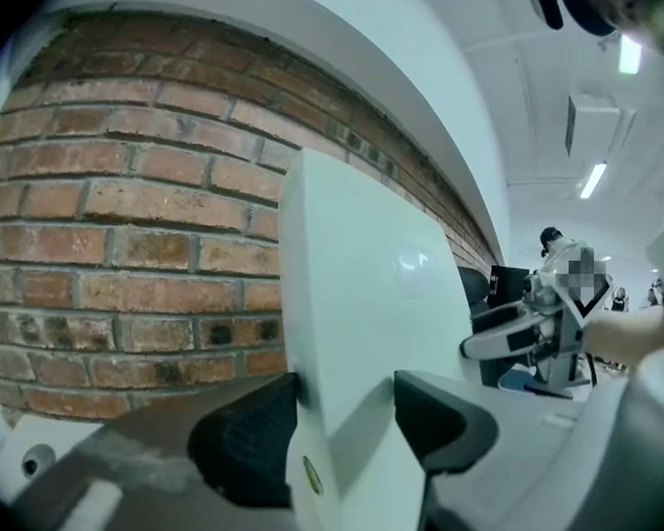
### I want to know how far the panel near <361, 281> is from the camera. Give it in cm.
It's roughly 10.0 centimeters from the lens.

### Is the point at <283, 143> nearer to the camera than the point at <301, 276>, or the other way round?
The point at <301, 276> is closer.

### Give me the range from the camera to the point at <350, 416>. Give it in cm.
7.2 centimeters, roughly.

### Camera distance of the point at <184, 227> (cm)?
Looks like 20.8 centimeters.

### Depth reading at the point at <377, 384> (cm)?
About 8.6 centimeters from the camera.

